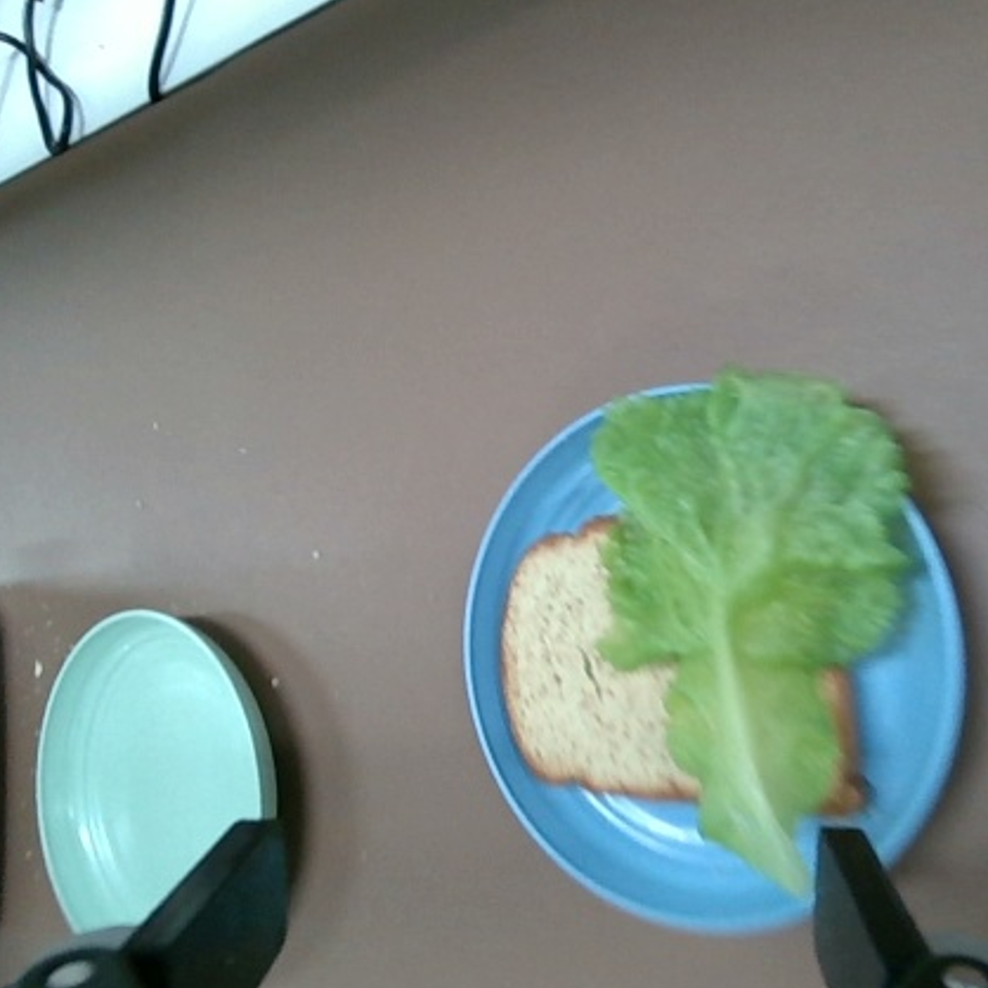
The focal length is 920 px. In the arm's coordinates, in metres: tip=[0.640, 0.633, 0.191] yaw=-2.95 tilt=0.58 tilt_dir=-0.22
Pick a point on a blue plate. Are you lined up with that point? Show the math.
Blue plate: pixel (637, 852)
Spot straight below the gripper: (833, 734)
Gap right in the picture ~ -0.080 m
Gap up in the picture ~ -0.048 m
Picture right, in the arm's axes = (cos(yaw), sin(yaw)) = (cos(-2.95), sin(-2.95)) = (-0.982, -0.190)
Picture up, in the arm's axes = (-sin(yaw), cos(yaw)) = (0.190, -0.982)
Move = gap right * picture right + gap up * picture up = -0.080 * (-0.982, -0.190) + (-0.048) * (0.190, -0.982) = (0.069, 0.062) m
New position = tip + move = (0.640, 0.633) + (0.069, 0.062) = (0.709, 0.695) m
Length of the move = sqrt(0.069**2 + 0.062**2) = 0.093 m
Lined up (within 0.02 m)? 0.093 >= 0.02, so no
